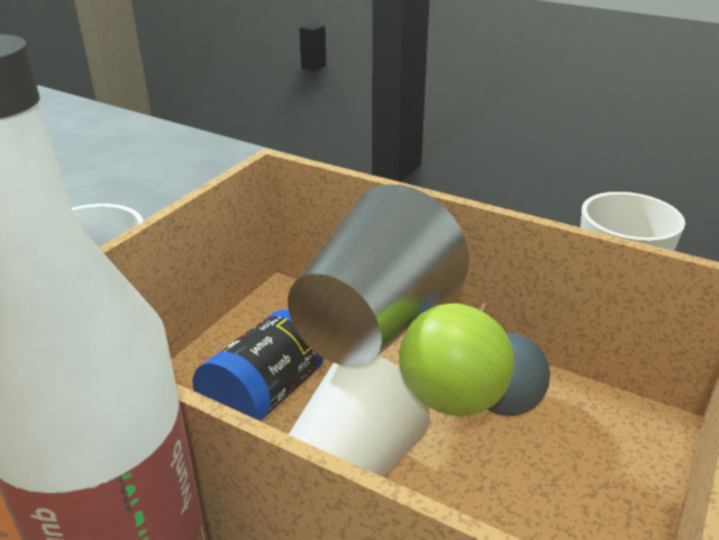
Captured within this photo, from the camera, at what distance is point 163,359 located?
27.2cm

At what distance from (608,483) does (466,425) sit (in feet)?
0.316

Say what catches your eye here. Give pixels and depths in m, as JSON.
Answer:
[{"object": "bottle", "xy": [258, 368], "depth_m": 0.454}, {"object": "cup", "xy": [378, 275], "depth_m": 0.399}]

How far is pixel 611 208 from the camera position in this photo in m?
0.546

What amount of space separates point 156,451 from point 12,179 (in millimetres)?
119

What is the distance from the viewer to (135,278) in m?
0.484

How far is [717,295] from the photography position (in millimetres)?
443

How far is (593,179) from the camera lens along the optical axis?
251.1 cm

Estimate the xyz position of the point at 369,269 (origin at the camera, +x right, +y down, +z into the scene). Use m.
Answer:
(0.005, 0.000, 0.399)

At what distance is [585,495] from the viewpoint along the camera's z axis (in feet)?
1.430

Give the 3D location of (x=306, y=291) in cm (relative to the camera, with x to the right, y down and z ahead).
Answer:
(-3.1, 1.3, 40.9)

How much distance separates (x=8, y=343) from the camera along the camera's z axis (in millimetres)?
234

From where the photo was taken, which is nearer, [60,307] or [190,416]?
[60,307]

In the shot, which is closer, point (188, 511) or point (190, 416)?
point (188, 511)

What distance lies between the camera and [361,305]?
0.392 metres

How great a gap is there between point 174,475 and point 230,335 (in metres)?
0.277

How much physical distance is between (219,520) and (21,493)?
0.140 metres
